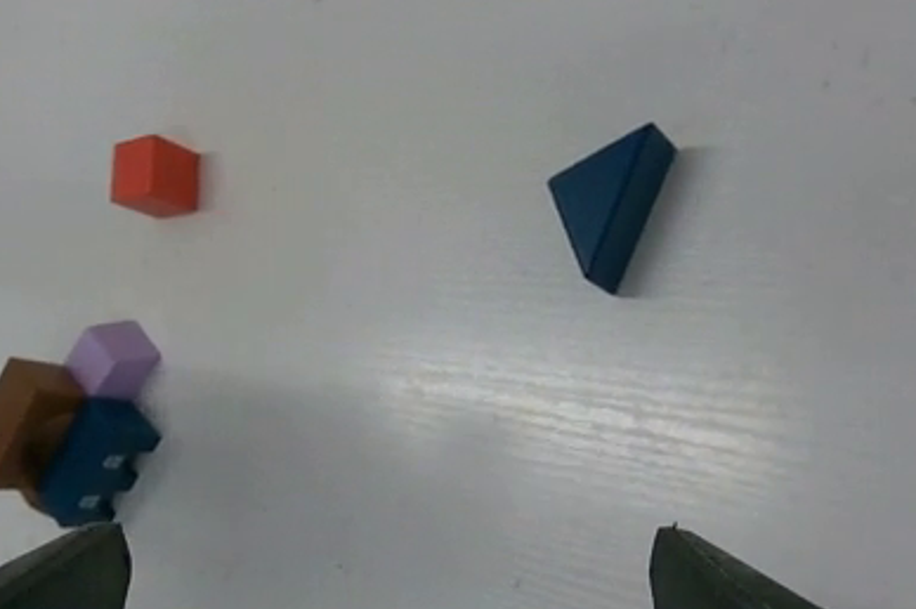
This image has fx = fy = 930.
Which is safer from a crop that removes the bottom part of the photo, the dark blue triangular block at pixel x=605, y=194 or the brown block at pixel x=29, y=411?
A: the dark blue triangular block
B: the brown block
A

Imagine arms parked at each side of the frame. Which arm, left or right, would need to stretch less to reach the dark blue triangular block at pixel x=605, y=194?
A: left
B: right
B

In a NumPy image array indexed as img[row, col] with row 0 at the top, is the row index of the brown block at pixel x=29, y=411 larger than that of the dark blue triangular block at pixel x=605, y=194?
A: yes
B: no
A

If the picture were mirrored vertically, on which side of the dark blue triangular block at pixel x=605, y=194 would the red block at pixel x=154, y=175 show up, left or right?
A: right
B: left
B

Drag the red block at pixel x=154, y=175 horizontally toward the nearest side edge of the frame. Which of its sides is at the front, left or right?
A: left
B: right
A

